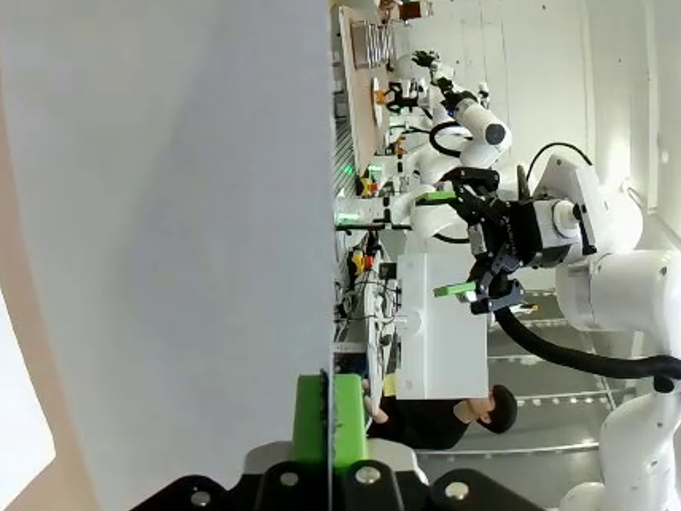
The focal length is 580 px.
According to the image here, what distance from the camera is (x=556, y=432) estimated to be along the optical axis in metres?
4.64

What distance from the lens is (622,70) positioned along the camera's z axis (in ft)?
13.23

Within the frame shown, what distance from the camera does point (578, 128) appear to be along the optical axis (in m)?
4.86

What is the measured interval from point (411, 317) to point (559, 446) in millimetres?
2848

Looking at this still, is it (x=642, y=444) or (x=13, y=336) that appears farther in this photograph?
(x=642, y=444)

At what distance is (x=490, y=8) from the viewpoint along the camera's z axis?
15.426 feet

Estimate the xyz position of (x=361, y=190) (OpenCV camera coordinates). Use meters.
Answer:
(0.103, -0.308, 2.711)

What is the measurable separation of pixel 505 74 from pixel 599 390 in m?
3.14

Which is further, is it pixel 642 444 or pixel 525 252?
pixel 642 444

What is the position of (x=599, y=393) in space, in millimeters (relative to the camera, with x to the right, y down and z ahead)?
(2522, 1356, 5124)

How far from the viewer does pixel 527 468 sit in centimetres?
423.9

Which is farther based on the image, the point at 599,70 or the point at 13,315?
the point at 599,70

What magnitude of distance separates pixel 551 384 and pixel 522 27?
335.2 cm

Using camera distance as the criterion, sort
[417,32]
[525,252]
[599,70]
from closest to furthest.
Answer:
[525,252] → [599,70] → [417,32]

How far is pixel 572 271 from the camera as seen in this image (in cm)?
66.5

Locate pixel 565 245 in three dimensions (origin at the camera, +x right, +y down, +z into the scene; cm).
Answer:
(23.9, -0.8, 57.9)

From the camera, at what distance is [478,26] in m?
4.78

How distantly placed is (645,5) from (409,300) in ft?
9.20

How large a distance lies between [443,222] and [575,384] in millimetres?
3759

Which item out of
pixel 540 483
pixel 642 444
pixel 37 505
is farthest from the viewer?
pixel 540 483

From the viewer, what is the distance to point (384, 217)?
241.5cm

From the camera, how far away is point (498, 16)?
4.71m

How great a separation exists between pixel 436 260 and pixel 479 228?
6.064 ft
